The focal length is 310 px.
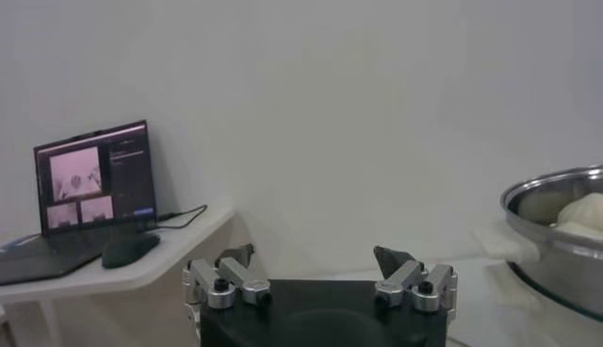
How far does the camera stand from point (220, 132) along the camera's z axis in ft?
2.523

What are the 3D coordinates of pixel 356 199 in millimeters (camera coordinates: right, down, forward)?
(128, 48, 724)

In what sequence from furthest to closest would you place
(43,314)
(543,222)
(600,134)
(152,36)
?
1. (43,314)
2. (152,36)
3. (600,134)
4. (543,222)

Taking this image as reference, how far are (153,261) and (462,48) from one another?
0.714m

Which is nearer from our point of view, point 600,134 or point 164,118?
point 600,134

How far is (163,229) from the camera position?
2.246ft

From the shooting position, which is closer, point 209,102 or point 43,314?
point 209,102

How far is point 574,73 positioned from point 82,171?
3.790ft

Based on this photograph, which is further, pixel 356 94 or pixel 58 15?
pixel 58 15

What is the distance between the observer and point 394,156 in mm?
694

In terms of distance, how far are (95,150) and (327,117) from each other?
615 mm

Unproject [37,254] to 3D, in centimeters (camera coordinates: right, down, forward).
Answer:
(-56.7, 16.1, 66.0)

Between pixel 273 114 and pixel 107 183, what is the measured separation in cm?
47.0

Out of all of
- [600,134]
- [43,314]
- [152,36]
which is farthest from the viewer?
[43,314]

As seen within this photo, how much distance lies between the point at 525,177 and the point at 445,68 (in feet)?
0.933

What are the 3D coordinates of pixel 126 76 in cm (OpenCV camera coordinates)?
(-45.3, -26.3, 80.0)

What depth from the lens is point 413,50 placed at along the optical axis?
65.7 cm

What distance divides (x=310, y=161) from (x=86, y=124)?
0.630 m

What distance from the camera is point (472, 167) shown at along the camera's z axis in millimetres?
664

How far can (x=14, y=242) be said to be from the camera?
2.864ft

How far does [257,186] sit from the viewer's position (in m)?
0.768

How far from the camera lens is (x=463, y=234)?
687mm

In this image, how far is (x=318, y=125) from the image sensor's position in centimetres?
71.8
